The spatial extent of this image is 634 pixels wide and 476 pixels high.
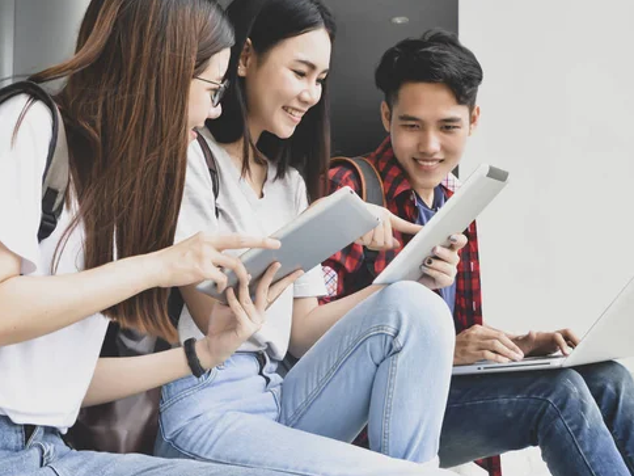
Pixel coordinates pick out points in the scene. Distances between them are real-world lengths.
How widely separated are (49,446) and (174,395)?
1.29 ft

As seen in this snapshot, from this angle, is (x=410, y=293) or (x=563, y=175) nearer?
(x=410, y=293)

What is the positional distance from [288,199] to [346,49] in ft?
16.8

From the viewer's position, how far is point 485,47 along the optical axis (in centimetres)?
363

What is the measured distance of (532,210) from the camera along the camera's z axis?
11.6 feet

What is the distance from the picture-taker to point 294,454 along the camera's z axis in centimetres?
125

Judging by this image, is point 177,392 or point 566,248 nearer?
point 177,392

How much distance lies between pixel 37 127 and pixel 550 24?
300 centimetres

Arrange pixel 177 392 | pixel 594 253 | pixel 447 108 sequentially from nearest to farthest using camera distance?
pixel 177 392, pixel 447 108, pixel 594 253

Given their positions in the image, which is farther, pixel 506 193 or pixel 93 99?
pixel 506 193

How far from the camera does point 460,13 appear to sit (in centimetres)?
368

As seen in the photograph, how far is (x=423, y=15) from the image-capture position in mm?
5791

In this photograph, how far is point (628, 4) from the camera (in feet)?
11.5

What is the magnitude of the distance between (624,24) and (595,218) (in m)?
0.81

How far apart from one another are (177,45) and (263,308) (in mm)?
433

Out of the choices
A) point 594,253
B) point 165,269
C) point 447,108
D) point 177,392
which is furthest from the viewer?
point 594,253

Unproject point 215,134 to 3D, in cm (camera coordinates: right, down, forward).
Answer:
(-21, -21, 171)

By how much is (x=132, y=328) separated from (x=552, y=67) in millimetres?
2730

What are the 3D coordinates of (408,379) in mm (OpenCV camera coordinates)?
(146, 227, 1358)

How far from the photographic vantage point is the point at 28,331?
0.92 m

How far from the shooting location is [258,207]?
66.9 inches

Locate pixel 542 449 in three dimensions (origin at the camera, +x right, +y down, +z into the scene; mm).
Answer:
(452, 422, 1704)

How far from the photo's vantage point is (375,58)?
6814mm
